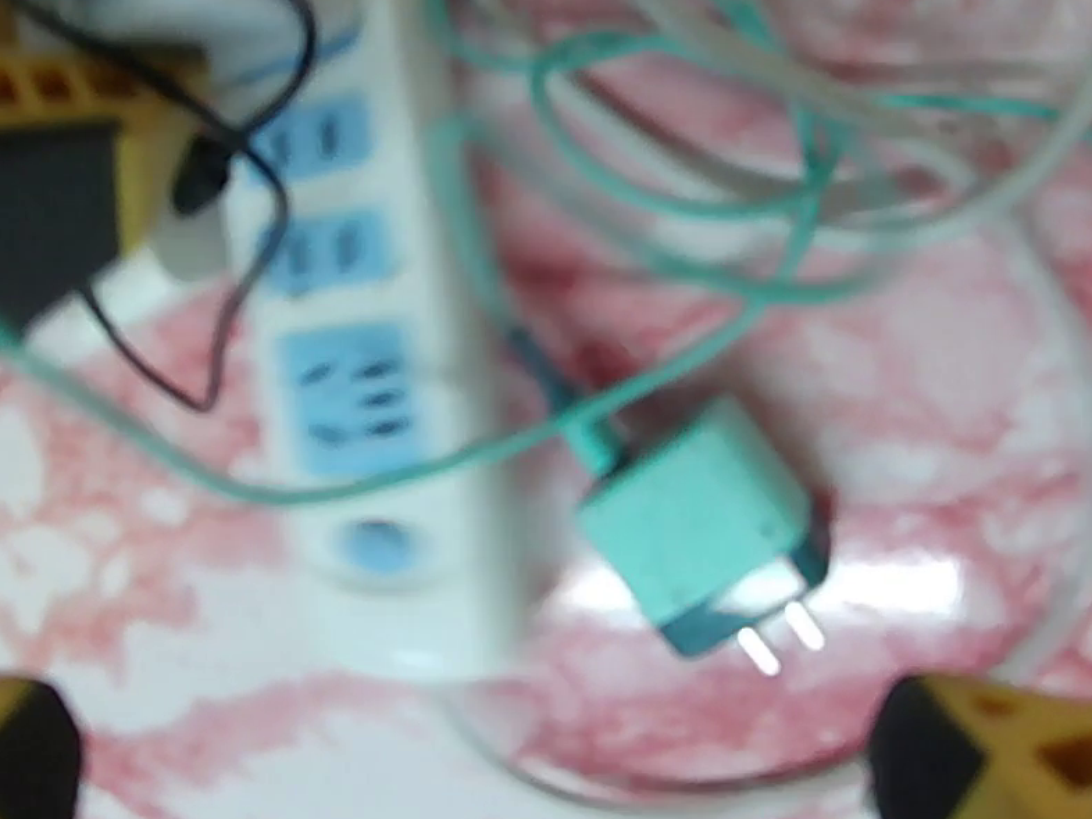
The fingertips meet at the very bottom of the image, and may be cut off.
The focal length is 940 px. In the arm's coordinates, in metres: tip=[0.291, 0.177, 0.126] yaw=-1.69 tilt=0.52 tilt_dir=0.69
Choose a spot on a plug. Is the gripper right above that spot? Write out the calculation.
Plug: at (706, 519)
Going straight down, the gripper lands at: (678, 483)
Error right in the picture ≈ 0.007 m
Error up in the picture ≈ -0.007 m
Picture right, in the arm's axes = (cos(yaw), sin(yaw)) = (cos(-1.69), sin(-1.69)) = (-0.119, -0.993)
Picture up, in the arm's axes = (-sin(yaw), cos(yaw)) = (0.993, -0.119)
Move = error right · picture right + error up · picture up = 0.007 · (-0.119, -0.993) + (-0.007) · (0.993, -0.119) = (-0.008, -0.006) m
Goal = tip + move = (0.291, 0.177) + (-0.008, -0.006) = (0.283, 0.171) m
Distance to move = √((-0.008)² + (-0.006)²) = 0.010 m
Lined up (within 0.02 m)? 0.010 < 0.02, so yes
